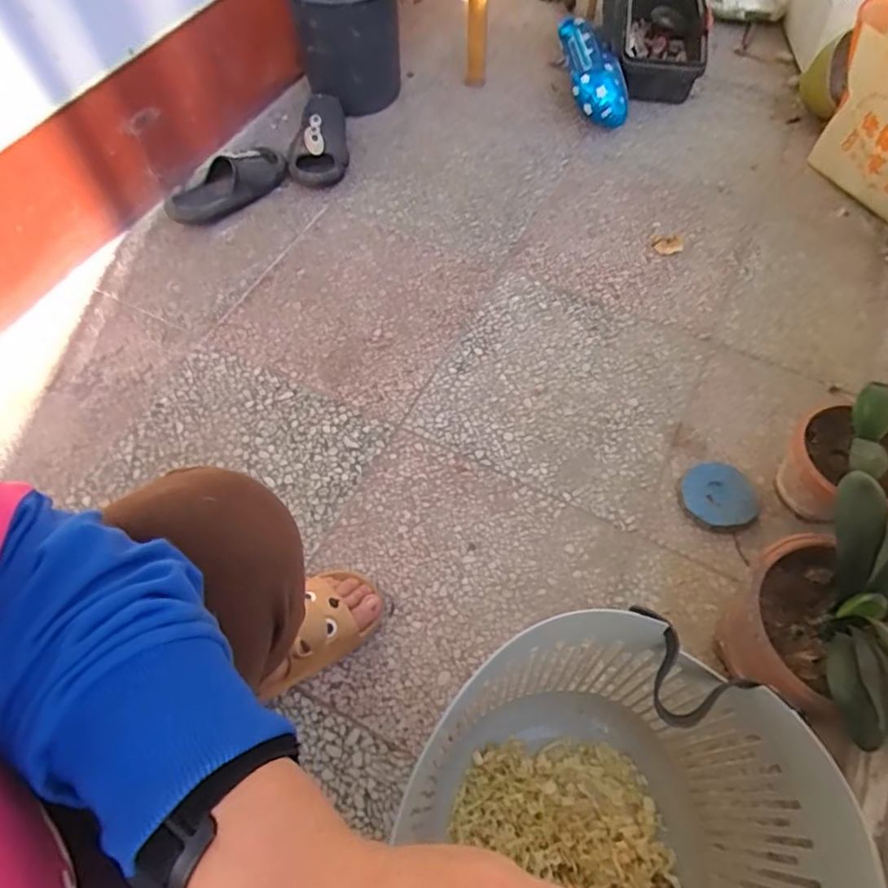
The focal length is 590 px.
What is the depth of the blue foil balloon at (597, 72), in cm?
143.0
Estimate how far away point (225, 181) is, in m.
1.164
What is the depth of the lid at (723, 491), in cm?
85.5
